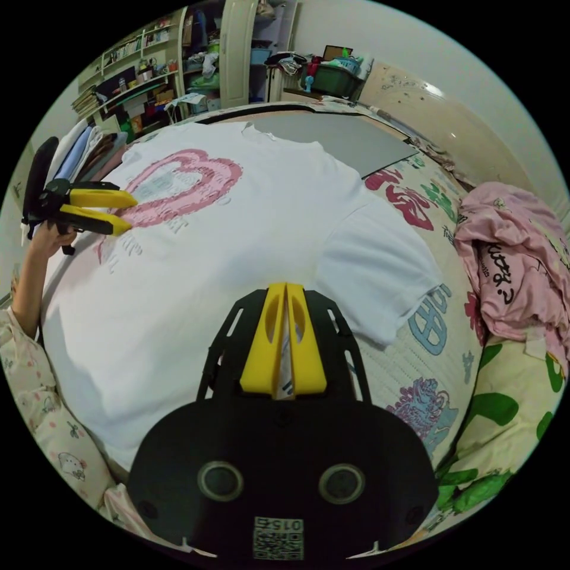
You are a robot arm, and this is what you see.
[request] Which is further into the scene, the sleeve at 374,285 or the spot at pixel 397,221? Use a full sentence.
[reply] Looking at the sleeve at 374,285 and the spot at pixel 397,221, the one further back is the spot at pixel 397,221.
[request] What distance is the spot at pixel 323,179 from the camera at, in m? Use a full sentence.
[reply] The spot at pixel 323,179 sits 0.381 meters from the camera.
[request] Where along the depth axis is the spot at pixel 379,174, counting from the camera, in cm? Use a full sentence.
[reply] The spot at pixel 379,174 has a depth from the camera of 47.8 centimeters.
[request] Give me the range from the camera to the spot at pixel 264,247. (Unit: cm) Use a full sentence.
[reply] The distance from the camera to the spot at pixel 264,247 is 28.7 centimeters.
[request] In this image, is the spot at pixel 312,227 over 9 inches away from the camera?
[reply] Yes
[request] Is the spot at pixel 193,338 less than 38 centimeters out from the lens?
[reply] Yes
